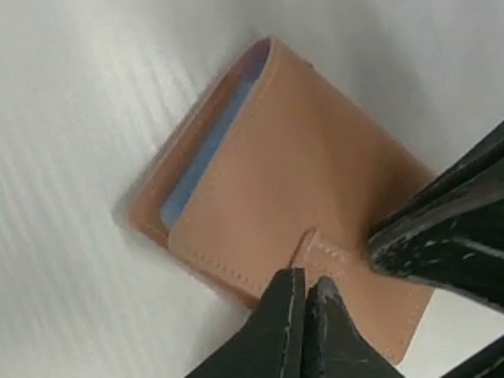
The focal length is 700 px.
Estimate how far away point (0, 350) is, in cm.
20.5
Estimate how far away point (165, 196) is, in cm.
22.1
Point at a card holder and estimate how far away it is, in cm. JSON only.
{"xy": [307, 173], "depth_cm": 22.7}
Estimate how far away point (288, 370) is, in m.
0.092
